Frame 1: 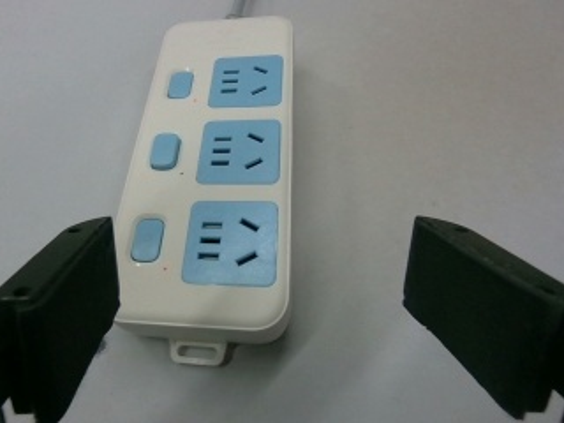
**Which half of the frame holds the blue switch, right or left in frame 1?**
Left

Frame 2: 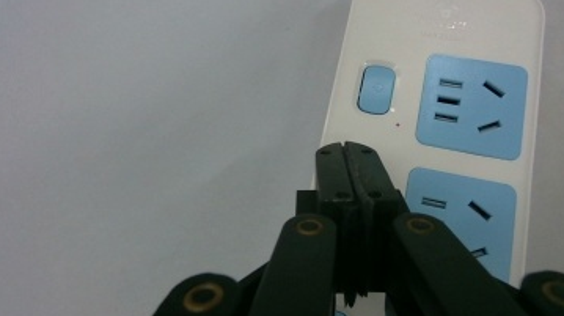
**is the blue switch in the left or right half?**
Right

